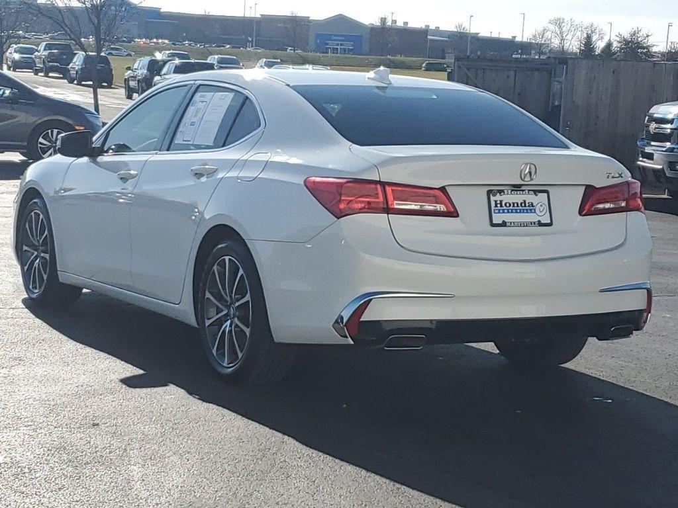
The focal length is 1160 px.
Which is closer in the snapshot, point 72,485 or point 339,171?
point 72,485

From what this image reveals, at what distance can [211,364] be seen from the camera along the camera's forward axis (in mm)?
6039

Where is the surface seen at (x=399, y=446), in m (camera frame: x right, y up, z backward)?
(0.26, -0.82, -4.94)

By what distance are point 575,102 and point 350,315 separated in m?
17.1

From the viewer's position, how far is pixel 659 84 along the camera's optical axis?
70.4ft

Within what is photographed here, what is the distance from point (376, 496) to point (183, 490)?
720mm

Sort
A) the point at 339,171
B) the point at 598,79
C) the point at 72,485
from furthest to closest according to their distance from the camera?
the point at 598,79, the point at 339,171, the point at 72,485

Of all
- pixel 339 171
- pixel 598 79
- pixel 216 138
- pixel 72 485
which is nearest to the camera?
pixel 72 485

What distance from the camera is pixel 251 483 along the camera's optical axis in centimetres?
443

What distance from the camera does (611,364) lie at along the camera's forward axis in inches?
264

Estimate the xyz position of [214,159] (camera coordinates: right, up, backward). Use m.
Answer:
(-0.65, 0.49, -6.06)

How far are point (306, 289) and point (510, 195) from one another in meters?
1.02

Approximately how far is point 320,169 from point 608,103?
1710 cm

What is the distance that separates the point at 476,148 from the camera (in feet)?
17.9

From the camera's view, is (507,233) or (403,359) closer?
(507,233)

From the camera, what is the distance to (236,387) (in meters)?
5.89

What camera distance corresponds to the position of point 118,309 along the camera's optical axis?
8.09 m

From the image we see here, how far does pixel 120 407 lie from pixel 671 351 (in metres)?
3.48

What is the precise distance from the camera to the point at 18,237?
8.18m

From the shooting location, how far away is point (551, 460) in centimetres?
481

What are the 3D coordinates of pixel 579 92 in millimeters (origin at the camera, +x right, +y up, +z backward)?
(4418, 2960, -21344)

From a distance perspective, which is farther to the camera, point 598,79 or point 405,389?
point 598,79

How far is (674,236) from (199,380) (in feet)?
28.9
